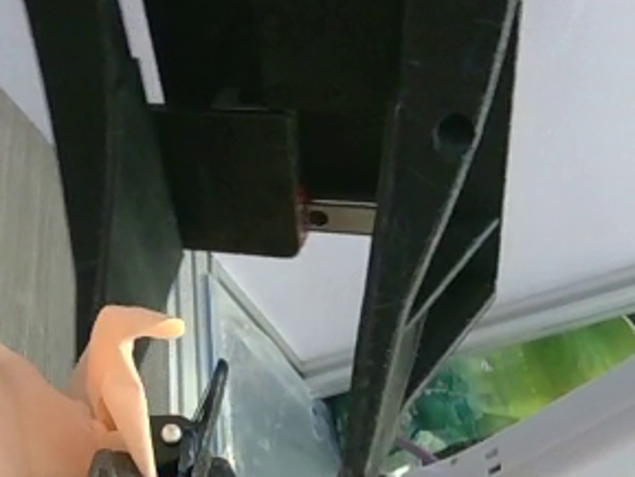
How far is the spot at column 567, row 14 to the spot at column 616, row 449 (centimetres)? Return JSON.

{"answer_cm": 30.4}

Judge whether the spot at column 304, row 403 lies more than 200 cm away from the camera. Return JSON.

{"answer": false}

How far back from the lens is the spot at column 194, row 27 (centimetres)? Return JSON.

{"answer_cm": 22.7}

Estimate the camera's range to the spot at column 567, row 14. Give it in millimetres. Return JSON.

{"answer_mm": 593}

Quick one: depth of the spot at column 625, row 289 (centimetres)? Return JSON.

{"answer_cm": 82.0}

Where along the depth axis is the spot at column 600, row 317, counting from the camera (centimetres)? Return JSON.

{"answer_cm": 84.0}

